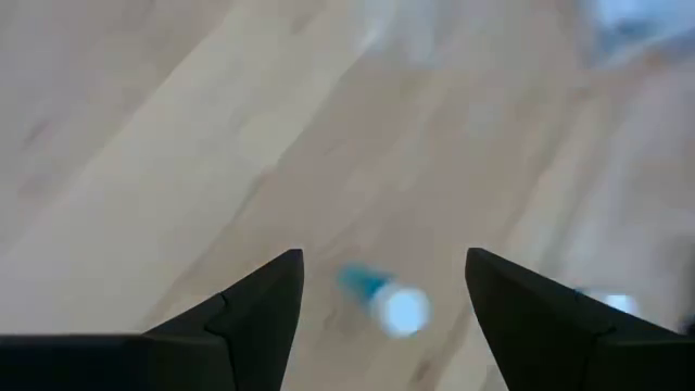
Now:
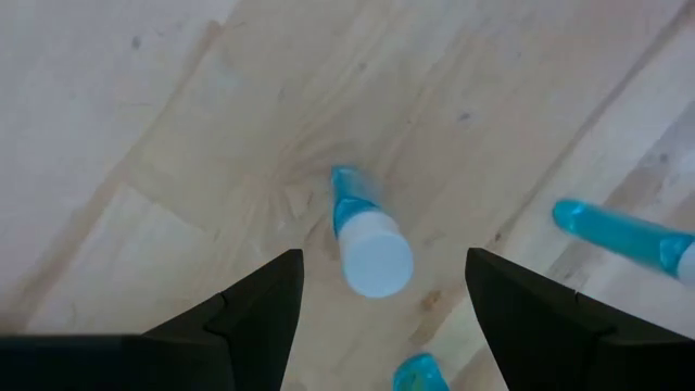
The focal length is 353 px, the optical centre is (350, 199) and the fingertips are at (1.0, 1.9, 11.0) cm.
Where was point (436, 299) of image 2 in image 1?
[427, 367]
